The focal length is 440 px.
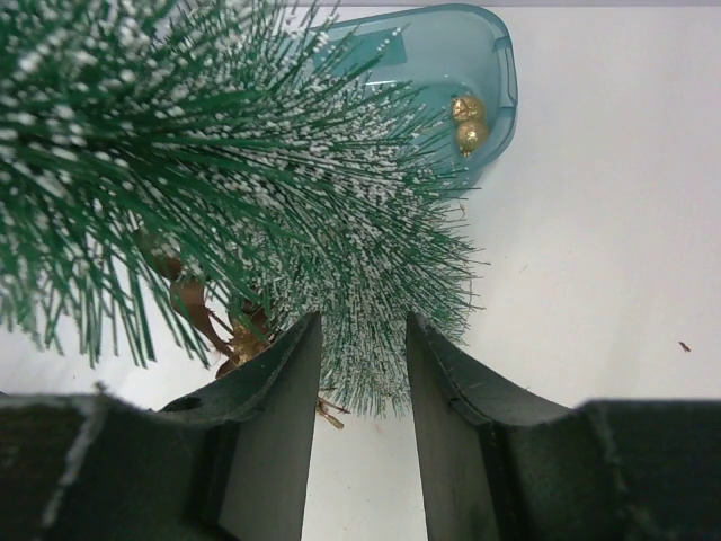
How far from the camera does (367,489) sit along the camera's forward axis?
384mm

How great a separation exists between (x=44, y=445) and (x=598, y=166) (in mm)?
523

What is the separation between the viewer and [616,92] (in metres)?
0.495

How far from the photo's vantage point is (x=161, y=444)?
0.043 m

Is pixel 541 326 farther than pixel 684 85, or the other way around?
pixel 684 85

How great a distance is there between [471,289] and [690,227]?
21.0cm

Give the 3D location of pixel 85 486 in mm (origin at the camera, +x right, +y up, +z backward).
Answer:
(-21, -16, -32)

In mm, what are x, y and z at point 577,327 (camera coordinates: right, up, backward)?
(192, -48, -397)

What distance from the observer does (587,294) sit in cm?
40.7

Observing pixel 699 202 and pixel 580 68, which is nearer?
pixel 699 202

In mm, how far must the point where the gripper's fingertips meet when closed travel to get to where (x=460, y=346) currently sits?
289

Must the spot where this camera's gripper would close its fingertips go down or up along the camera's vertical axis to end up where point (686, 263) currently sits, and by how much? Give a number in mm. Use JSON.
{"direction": "up", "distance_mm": 27}

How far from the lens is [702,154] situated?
17.17 inches

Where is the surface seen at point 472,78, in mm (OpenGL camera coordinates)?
(132, 241, -540)

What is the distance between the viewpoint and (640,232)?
0.419 m

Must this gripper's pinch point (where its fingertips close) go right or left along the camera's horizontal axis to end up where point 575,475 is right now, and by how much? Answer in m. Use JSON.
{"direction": "right", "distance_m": 0.019}

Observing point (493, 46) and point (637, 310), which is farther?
point (493, 46)

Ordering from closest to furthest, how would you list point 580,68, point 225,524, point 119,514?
point 119,514 → point 225,524 → point 580,68

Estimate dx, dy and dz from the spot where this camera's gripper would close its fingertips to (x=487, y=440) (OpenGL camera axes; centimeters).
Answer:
(1.5, -0.2, 10.0)

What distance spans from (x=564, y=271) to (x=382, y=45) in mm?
356

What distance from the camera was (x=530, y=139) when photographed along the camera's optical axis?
0.499 metres

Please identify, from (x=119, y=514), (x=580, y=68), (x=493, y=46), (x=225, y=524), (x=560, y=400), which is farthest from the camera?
(x=580, y=68)

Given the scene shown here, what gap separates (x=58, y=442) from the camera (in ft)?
0.105

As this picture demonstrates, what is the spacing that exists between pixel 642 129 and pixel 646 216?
11.1 cm

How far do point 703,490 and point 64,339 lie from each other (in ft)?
2.153

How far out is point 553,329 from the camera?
402 millimetres

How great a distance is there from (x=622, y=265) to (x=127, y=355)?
1.766 ft
